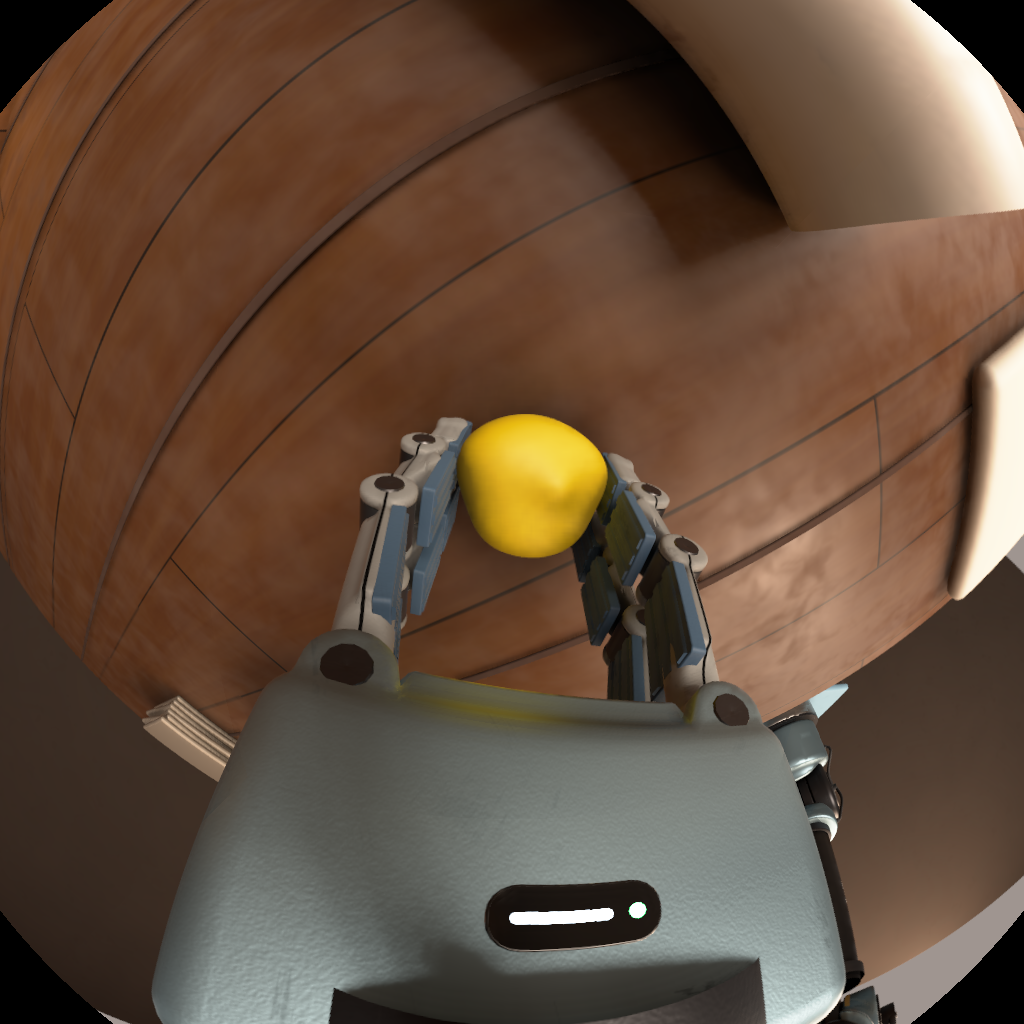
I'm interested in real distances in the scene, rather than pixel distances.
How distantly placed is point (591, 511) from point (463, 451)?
50 mm

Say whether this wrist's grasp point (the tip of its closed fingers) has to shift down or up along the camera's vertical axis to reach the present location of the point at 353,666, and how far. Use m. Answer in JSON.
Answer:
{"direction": "down", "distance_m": 0.022}

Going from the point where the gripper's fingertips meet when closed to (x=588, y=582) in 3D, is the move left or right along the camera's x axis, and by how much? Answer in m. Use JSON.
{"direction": "right", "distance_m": 0.023}

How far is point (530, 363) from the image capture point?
148 mm

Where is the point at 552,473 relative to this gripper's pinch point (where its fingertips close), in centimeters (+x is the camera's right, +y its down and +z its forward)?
(0.8, -1.1, -2.9)

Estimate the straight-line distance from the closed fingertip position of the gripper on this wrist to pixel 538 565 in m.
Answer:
0.057

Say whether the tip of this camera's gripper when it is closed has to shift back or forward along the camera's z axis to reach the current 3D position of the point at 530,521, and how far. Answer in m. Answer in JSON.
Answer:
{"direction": "back", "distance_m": 0.024}

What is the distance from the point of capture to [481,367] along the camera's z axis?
0.150 meters

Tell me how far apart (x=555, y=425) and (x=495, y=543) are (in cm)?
4.5

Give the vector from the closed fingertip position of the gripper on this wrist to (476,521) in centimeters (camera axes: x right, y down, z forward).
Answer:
(-1.7, 0.4, -1.9)

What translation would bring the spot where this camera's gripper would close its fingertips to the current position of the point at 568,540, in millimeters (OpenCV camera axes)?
(15, 11, -13)

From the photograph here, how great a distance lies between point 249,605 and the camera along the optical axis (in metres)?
0.228

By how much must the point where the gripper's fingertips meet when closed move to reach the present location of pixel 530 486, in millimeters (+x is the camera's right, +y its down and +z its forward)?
(1, -7, -29)

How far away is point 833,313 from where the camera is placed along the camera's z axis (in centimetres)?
12.3

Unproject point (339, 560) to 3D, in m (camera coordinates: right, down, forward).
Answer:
(-0.096, 0.027, 0.202)

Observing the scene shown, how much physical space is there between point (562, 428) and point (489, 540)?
0.045 metres

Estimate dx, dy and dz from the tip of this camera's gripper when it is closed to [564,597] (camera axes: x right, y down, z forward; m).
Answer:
(0.024, 0.047, 0.060)

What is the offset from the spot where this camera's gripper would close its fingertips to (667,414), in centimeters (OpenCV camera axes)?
(6.2, -4.1, 0.7)

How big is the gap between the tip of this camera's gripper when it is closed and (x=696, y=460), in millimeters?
85

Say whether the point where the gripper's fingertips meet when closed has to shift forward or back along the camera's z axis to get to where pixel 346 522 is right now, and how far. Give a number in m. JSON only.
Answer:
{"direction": "forward", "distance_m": 0.040}
